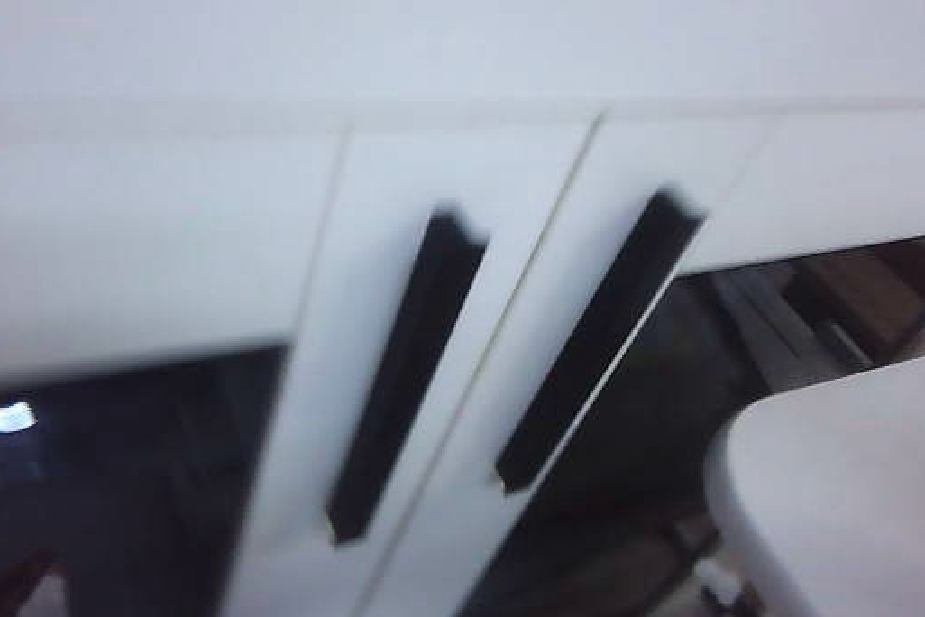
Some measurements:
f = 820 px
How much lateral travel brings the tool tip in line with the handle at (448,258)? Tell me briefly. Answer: It's 6 millimeters to the right.
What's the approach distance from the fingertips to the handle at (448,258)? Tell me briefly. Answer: Approx. 107 millimeters.
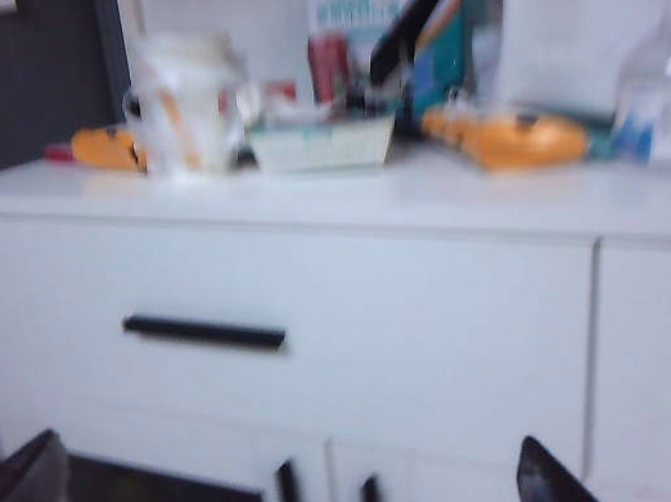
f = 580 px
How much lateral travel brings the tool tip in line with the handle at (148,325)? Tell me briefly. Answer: It's 160 millimeters to the left.
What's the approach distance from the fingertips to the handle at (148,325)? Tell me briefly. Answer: Approx. 311 millimeters.
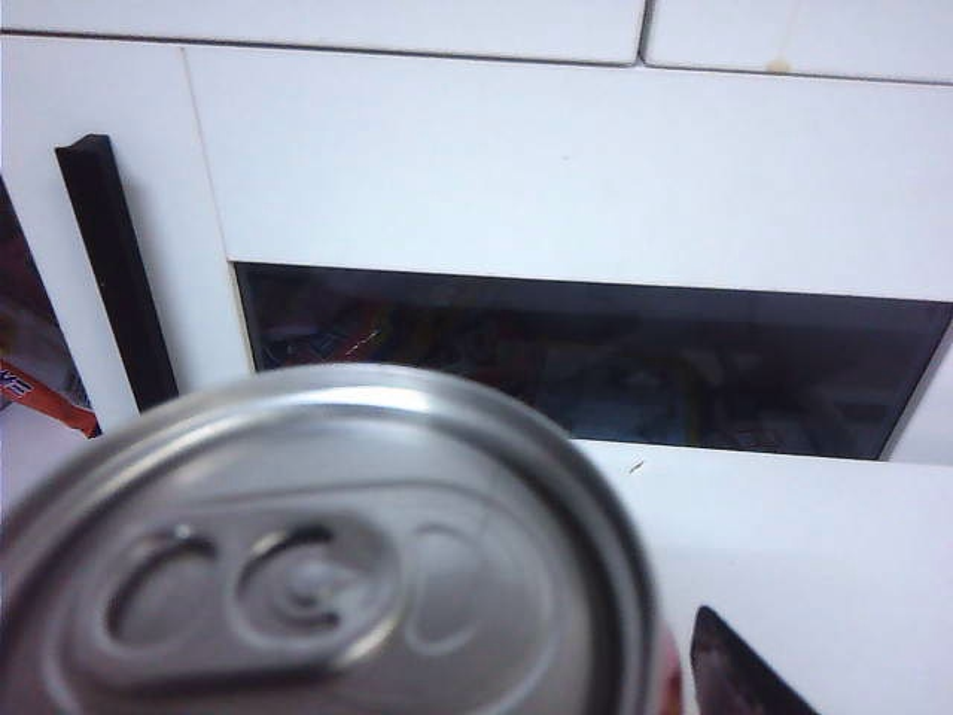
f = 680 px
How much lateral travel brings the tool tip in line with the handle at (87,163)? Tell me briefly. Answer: It's 110 millimeters to the left.
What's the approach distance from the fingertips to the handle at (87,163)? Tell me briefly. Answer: Approx. 134 millimeters.
